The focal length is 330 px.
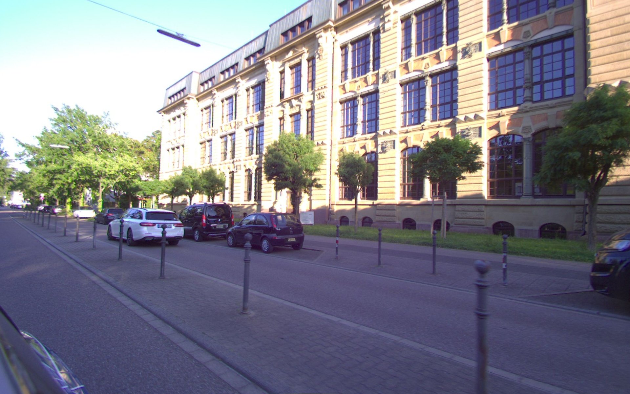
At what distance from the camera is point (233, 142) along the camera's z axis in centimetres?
3914

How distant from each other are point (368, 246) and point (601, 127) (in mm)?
8277

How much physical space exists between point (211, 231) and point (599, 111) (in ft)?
49.7

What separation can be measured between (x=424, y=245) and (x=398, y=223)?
8658 mm

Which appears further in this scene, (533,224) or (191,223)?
(533,224)

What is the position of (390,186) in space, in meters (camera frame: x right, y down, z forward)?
(5.60, -0.67, 22.92)

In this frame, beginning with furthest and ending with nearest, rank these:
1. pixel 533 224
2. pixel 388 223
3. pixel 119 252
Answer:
pixel 388 223
pixel 533 224
pixel 119 252

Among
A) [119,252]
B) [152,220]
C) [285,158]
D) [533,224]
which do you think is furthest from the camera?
[285,158]

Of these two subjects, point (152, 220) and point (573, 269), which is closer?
point (573, 269)

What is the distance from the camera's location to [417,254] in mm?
10963

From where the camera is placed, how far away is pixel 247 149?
37.3 metres

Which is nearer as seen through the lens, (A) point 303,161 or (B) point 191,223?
(B) point 191,223

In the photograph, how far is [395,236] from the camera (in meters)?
15.7

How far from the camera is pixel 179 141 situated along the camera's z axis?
1879 inches

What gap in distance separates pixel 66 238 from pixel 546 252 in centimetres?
1854

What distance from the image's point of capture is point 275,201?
31.6 m

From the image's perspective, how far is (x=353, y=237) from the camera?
16.7 metres

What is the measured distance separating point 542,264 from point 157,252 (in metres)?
11.8

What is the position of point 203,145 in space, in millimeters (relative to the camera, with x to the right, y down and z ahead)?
(-15096, -6925, 46217)

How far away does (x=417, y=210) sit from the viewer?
70.4ft

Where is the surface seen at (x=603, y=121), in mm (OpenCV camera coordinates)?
(9011, -2208, 10045)

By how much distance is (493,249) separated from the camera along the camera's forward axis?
12.1 metres

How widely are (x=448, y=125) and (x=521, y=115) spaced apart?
3910mm
